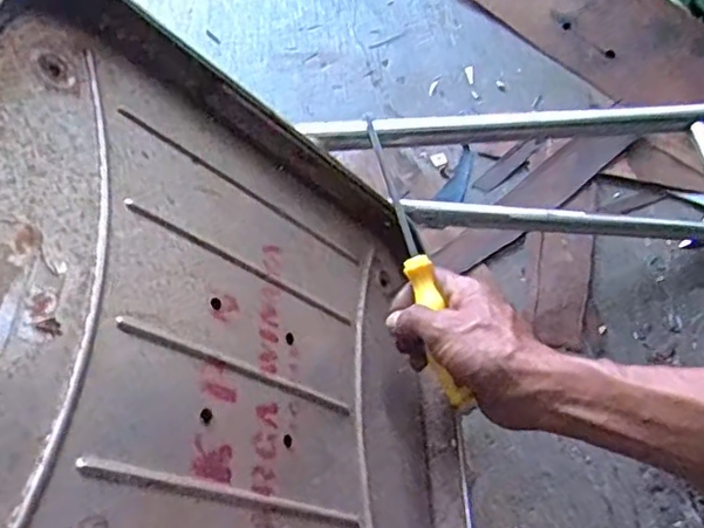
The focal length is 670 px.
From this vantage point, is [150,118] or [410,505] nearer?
[150,118]

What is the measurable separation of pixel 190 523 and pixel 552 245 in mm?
470

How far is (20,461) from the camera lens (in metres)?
0.28

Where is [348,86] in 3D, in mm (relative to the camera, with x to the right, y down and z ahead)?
(-3, -206, 776)

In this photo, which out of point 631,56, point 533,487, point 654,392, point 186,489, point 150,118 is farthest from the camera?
point 631,56

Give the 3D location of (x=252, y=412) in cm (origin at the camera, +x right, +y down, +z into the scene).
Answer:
(-5.4, 8.2, 38.3)

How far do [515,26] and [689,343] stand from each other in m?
0.42

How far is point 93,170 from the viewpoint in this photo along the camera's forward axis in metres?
0.36

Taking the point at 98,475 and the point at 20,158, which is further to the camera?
the point at 20,158

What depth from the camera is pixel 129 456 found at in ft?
1.03

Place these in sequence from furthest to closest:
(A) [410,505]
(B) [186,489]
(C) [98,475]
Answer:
(A) [410,505]
(B) [186,489]
(C) [98,475]

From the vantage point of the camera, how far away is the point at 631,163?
699 mm

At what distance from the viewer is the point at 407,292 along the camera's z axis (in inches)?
19.60

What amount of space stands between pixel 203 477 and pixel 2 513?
0.09 meters

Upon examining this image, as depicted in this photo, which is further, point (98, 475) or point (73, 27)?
point (73, 27)

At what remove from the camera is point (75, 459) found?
29.6 cm

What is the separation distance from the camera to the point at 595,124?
0.52 m

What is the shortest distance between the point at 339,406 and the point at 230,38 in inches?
21.12

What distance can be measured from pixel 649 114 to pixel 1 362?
18.51 inches

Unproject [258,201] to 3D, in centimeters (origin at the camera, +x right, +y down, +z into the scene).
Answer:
(-6.2, -4.2, 46.1)

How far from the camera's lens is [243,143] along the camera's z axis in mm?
480

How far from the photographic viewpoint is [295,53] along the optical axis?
0.80 metres

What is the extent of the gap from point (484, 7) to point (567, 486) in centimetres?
54.7
